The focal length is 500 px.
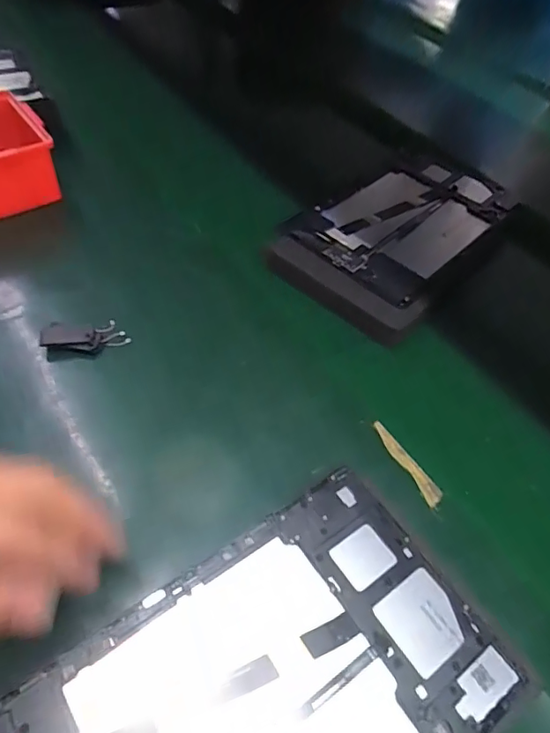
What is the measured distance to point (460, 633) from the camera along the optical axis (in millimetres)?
275

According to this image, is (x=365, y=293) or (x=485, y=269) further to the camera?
(x=485, y=269)

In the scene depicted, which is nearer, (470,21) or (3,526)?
(3,526)

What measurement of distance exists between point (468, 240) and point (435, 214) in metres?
0.048

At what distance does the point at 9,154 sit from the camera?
451 millimetres

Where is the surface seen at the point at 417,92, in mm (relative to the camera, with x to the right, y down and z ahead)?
(347, -667, 1221)

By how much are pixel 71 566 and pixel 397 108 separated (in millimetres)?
1306

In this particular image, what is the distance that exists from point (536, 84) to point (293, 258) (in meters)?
1.074

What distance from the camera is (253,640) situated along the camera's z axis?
27.4 cm

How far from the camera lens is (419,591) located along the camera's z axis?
28.7cm

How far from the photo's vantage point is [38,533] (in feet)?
0.773

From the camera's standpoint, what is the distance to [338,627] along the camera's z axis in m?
0.272

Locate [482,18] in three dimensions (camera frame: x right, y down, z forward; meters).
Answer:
(0.453, -0.759, 1.093)

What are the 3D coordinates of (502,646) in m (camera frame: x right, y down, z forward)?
(0.125, 0.153, 0.274)

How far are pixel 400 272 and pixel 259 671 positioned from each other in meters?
0.338

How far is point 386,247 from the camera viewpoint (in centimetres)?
48.1

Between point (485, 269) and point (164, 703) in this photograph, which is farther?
point (485, 269)

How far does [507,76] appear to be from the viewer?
1.169 metres

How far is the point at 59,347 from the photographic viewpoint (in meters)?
0.391

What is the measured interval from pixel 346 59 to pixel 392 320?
0.929 meters

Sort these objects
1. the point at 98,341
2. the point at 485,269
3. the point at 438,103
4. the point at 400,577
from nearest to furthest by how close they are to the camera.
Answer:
the point at 400,577 → the point at 98,341 → the point at 485,269 → the point at 438,103

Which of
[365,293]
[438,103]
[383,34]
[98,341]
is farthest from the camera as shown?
[438,103]

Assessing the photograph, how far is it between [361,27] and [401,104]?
0.238 metres
